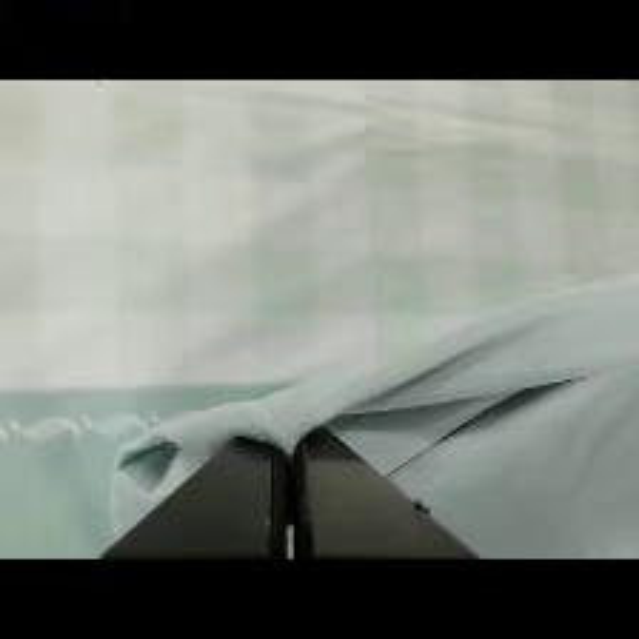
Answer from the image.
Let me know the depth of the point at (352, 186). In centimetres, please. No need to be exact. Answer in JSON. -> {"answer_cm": 42}
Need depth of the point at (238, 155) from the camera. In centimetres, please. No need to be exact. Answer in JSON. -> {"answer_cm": 39}
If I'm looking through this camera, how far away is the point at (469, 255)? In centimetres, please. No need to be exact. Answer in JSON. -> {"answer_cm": 44}
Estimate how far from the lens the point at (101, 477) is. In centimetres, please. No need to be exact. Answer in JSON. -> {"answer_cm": 34}
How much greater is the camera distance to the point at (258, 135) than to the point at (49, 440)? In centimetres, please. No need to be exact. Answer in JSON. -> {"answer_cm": 6}
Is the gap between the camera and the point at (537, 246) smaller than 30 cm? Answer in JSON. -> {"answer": false}
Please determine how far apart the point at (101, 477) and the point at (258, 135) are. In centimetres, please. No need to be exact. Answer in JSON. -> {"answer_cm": 21}
